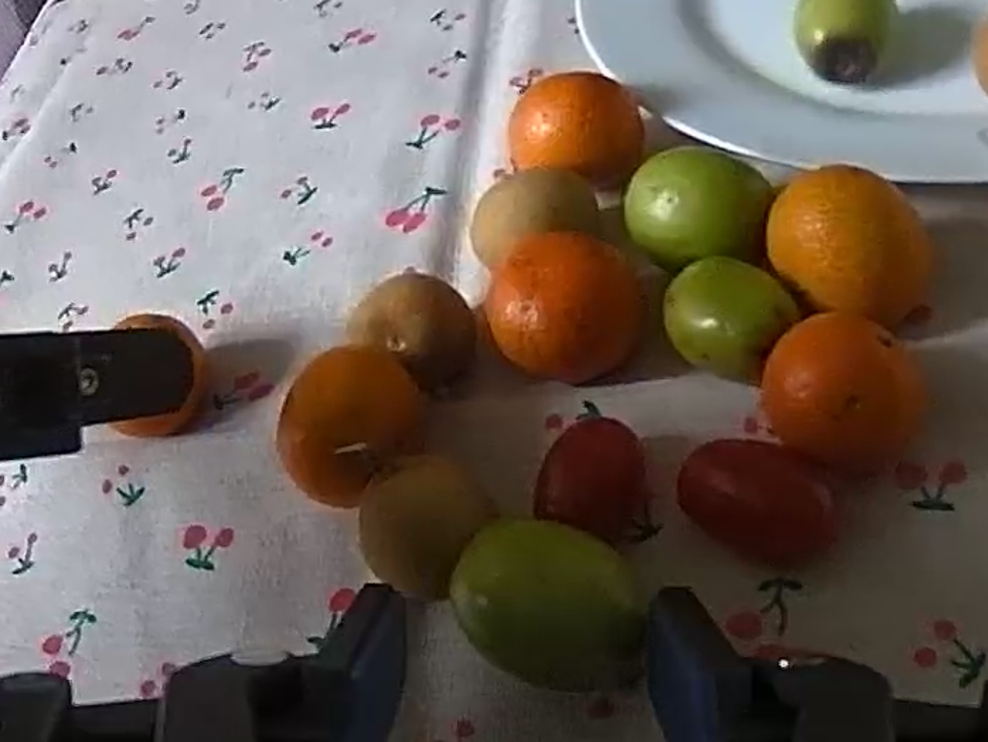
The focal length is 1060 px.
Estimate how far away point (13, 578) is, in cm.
23.3
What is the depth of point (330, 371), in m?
0.206
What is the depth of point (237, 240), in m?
0.295
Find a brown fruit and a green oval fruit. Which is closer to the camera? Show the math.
Brown fruit: pixel (411, 315), depth ≈ 22.2 cm
Green oval fruit: pixel (545, 602), depth ≈ 14.1 cm
Compare the depths: 14.1 < 22.2
Closer: green oval fruit
